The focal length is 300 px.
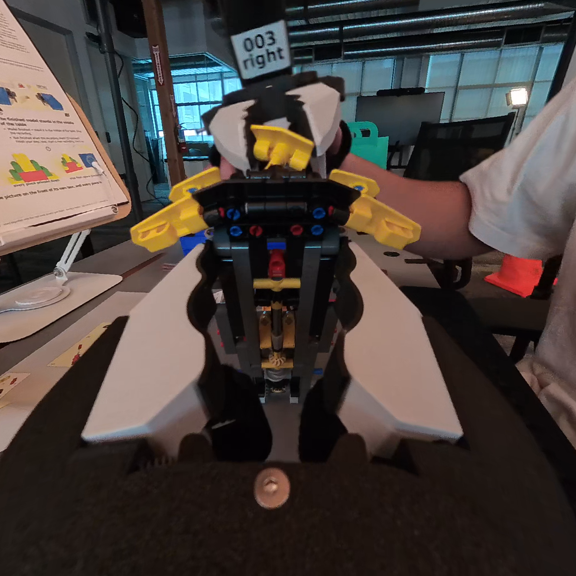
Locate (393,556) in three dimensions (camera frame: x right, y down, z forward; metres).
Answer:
(0.015, 0.038, 0.044)

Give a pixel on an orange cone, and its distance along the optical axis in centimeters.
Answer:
[514, 274], 202.4 centimeters

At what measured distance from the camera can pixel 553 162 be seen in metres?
0.308

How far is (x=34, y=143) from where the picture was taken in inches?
16.30

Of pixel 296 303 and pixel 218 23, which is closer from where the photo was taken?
pixel 296 303

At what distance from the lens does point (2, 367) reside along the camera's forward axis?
33.6 centimetres

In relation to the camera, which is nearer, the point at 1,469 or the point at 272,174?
the point at 1,469

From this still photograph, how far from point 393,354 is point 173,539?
61mm

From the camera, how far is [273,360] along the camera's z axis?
0.180 m

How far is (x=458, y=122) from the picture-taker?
123.3 cm

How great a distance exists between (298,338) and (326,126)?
4.16 inches

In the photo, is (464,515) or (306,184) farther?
(306,184)

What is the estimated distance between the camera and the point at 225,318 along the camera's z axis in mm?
159

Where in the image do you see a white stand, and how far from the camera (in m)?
[9,308], 0.447 m

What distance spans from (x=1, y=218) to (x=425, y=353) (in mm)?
485

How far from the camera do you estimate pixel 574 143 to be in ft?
0.964

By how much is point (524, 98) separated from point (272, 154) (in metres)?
6.446

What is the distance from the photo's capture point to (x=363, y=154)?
1333 millimetres

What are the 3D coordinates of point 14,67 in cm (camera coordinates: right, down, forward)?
(-40.5, -32.7, 41.7)
